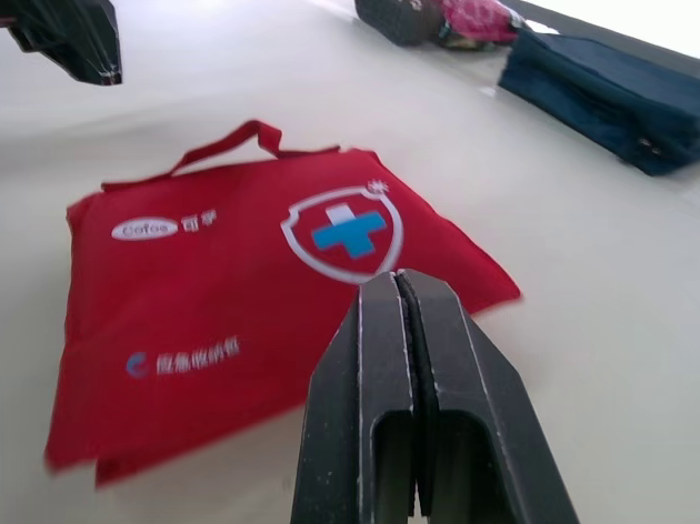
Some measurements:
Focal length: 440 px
* **farther target (point (452,271), point (108,466)):** point (452,271)
* **farther target (point (345,201), point (439,291)):** point (345,201)
* **farther target (point (135,389), point (115,208)):** point (115,208)
* **point (281,234) depth from viewpoint:** 0.214 m
* **spatial distance point (452,271) to point (439,291):** 0.133 m
